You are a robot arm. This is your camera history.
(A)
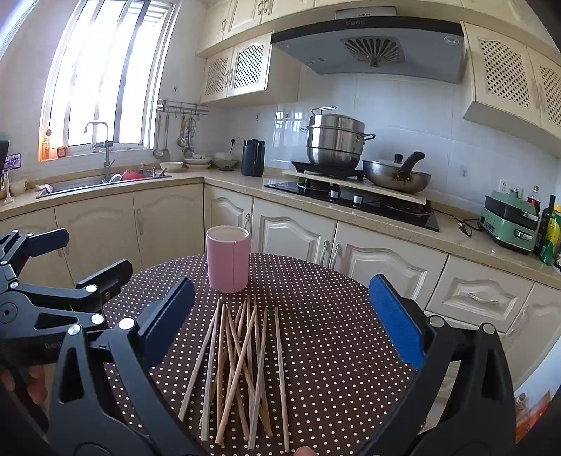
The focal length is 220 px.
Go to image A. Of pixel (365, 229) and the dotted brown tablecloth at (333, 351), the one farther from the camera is pixel (365, 229).
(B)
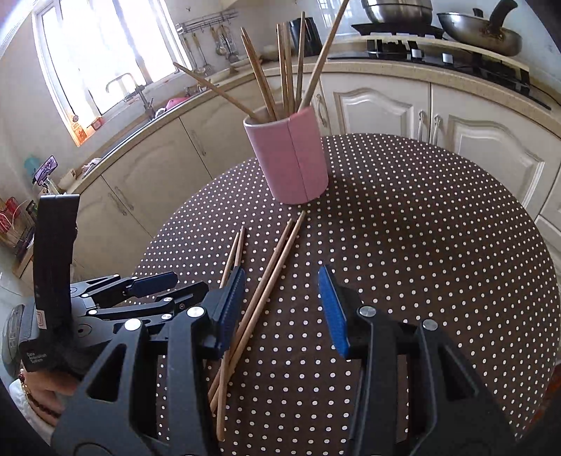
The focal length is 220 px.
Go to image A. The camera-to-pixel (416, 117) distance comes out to 36 in.
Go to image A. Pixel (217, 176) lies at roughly 47 in from the camera.
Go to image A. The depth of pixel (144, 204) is 36 in.
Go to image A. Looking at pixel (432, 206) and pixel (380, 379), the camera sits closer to pixel (380, 379).
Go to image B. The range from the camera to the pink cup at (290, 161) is 9 in.
